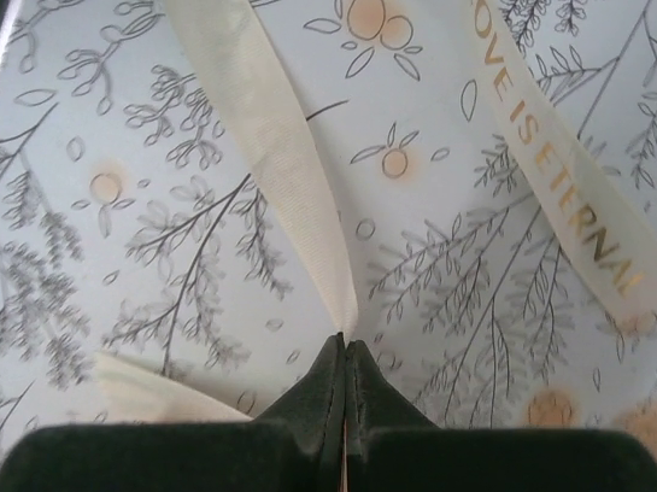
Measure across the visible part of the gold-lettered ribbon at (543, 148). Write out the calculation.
Real size ≈ 10.4 cm
Opposite edges: (480, 58), (656, 310)
Size in pixels = √((656 - 480)² + (310 - 58)²) = 307 px
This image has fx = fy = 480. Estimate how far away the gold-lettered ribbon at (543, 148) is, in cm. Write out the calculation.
Depth = focal length × real size / size in pixels = 480 × 10.4 / 307 = 16.3 cm
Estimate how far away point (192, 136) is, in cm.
14.3
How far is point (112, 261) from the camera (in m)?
0.150
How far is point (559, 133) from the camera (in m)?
0.147
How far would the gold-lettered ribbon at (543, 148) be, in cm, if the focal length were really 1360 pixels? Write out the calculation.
Depth = focal length × real size / size in pixels = 1360 × 10.4 / 307 = 46.1 cm
